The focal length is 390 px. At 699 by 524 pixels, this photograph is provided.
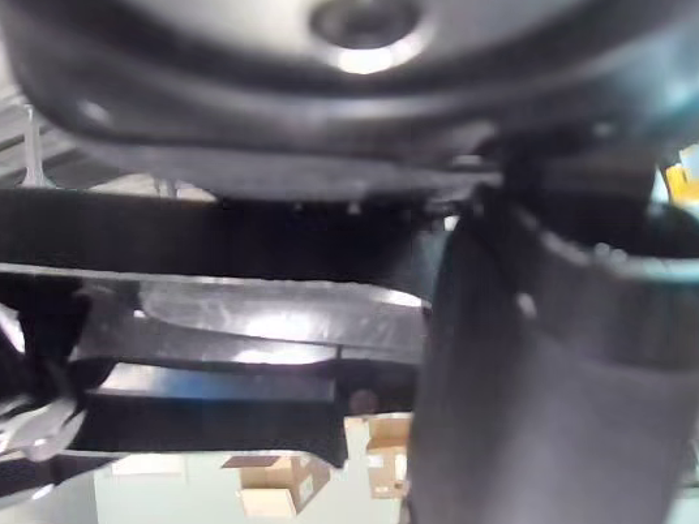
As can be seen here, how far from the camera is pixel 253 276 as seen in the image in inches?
3.28

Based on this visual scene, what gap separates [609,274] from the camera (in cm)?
4.3

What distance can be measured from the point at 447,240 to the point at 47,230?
3.36 inches

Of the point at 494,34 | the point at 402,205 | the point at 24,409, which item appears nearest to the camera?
the point at 494,34

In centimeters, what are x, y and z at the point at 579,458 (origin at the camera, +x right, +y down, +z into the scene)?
(3.0, 2.5, 5.0)

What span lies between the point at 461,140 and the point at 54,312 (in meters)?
0.155

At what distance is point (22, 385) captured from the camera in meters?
0.127

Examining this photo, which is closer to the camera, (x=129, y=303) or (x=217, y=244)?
(x=217, y=244)

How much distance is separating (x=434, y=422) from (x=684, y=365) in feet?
0.137

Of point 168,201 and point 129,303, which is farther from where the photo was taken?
point 129,303

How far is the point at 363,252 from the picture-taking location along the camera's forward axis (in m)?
0.087

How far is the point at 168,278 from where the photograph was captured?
84 millimetres

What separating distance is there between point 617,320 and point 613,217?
0.055ft

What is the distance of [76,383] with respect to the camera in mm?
156

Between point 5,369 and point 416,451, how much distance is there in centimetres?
13.3

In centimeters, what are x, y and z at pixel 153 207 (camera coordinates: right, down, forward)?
(-4.5, -1.2, 9.0)

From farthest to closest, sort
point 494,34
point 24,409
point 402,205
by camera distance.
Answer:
point 24,409
point 402,205
point 494,34

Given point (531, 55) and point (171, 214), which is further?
point (171, 214)

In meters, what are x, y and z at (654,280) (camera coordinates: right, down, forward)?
(0.032, 0.002, 0.042)

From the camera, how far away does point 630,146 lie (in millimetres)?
51

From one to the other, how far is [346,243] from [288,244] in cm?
1.3

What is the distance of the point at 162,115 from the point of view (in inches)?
1.93

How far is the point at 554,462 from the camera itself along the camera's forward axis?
0.171ft
